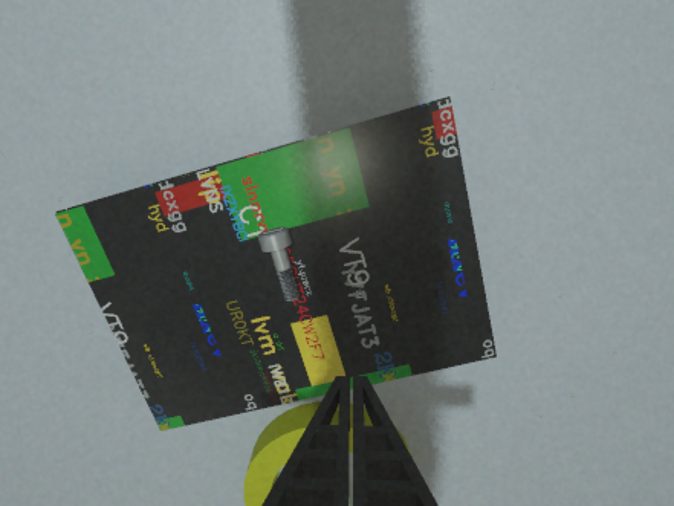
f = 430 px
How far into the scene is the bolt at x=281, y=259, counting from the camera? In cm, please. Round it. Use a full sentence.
The range from the camera to the bolt at x=281, y=259 is 21 cm.
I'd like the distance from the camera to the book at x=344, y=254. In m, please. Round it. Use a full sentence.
Along the camera's viewing axis, the book at x=344, y=254 is 0.22 m out.
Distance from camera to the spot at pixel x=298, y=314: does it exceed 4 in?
Yes
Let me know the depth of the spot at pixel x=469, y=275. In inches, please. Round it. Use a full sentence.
The spot at pixel x=469, y=275 has a depth from the camera of 9 in.
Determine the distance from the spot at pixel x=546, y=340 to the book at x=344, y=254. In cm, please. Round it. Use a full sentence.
The distance from the spot at pixel x=546, y=340 to the book at x=344, y=254 is 14 cm.
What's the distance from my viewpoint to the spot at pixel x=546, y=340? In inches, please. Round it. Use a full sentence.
Relative to the camera, the spot at pixel x=546, y=340 sits at a depth of 10 in.
